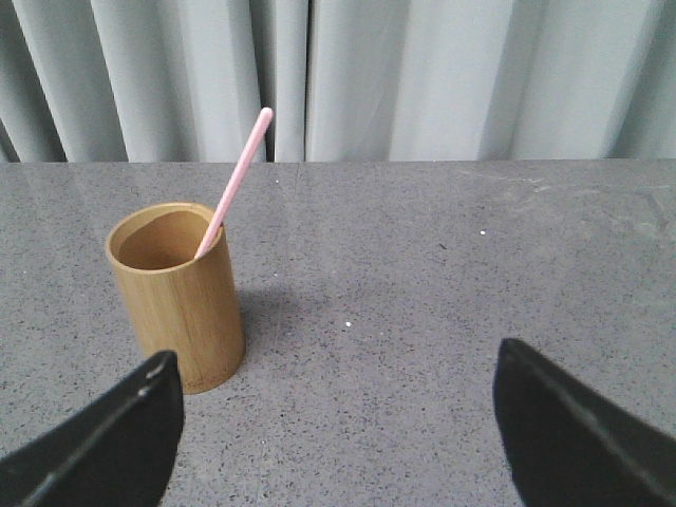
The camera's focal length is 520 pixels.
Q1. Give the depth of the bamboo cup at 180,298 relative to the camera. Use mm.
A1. 348 mm

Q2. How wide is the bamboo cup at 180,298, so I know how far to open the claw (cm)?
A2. 7.5 cm

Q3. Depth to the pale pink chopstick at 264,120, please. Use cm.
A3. 33.3 cm

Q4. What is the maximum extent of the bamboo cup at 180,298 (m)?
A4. 0.148 m

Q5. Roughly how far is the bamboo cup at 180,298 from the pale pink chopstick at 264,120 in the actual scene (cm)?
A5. 13.0 cm

